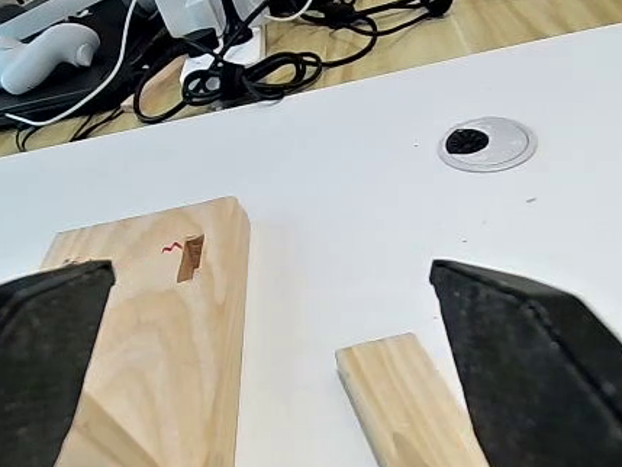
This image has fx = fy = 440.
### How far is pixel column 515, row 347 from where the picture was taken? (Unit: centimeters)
Pixel column 515, row 347 sits about 7.3 centimeters away.

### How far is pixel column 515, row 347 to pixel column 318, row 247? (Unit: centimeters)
Roughly 19.7 centimeters in a straight line.

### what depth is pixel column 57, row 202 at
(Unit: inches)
It's roughly 14.7 inches from the lens.

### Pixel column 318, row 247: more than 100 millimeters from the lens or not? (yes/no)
yes

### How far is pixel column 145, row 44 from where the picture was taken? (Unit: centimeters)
Pixel column 145, row 44 sits about 55.7 centimeters away.

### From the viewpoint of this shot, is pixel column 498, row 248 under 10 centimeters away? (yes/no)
no

